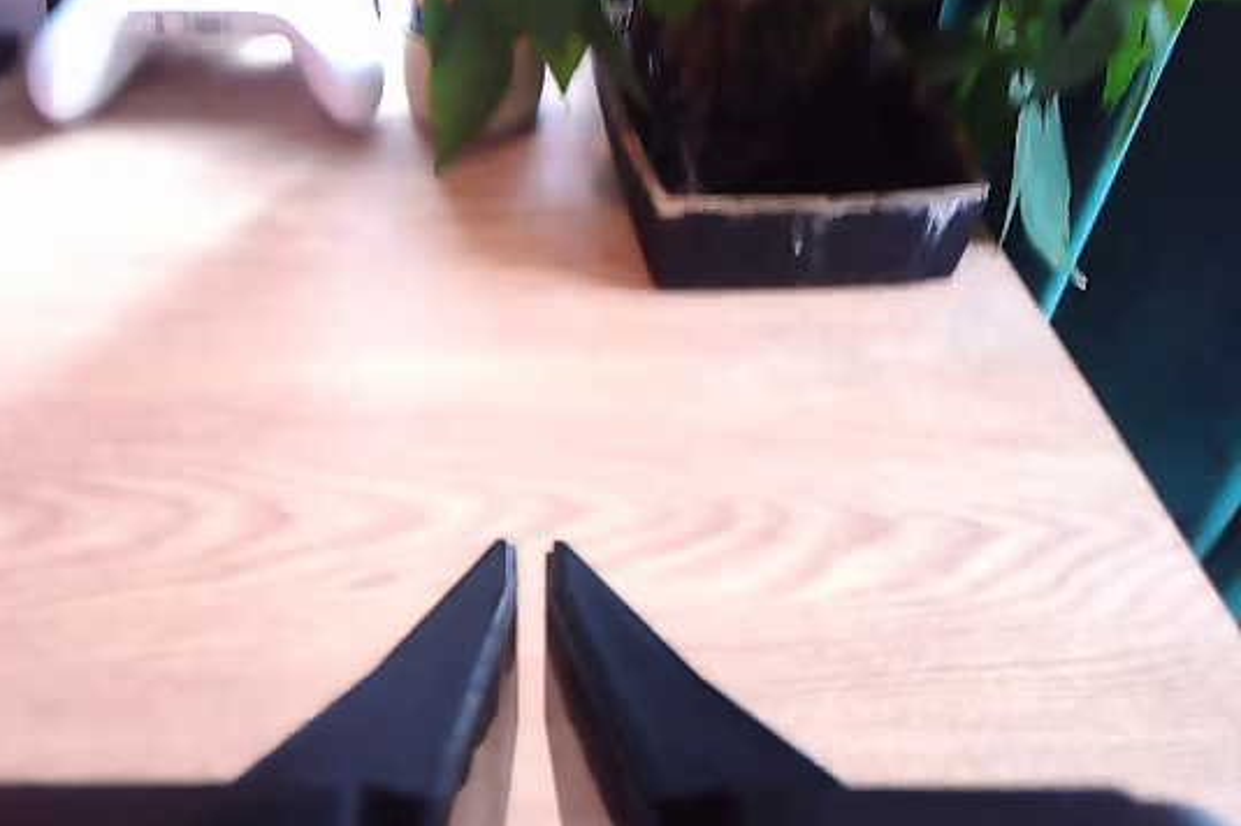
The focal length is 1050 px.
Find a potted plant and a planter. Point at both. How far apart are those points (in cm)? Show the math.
Potted plant: at (789, 147), depth ~ 44.1 cm
Planter: at (877, 235), depth ~ 37.7 cm
Difference across the image ~ 4.6 cm
Depth difference = 44.1 - 37.7 = 6.4 cm
Distance = sqrt(difference across the image**2 + depth difference**2) = sqrt(4.6**2 + 6.4**2) = 7.9 cm
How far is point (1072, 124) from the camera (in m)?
0.472
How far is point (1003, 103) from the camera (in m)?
0.406
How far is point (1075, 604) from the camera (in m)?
0.294
